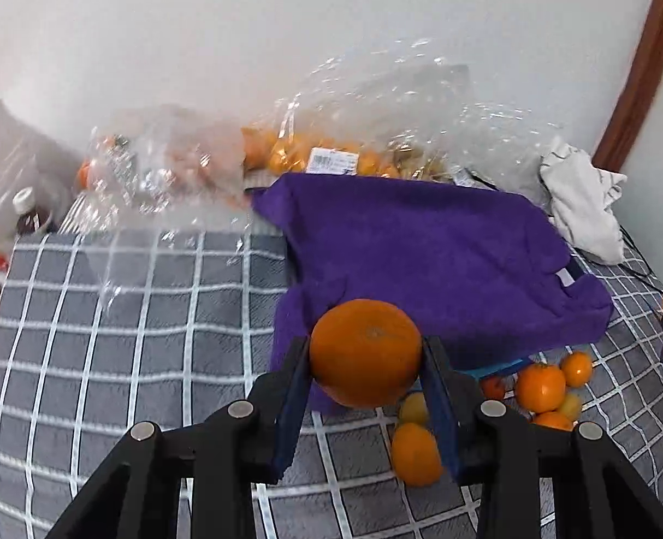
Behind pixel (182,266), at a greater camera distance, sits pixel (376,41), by 4.5in.
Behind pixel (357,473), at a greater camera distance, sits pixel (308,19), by 6.7in.
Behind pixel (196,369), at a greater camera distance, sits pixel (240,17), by 4.8in.
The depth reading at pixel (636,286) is 14.6in.
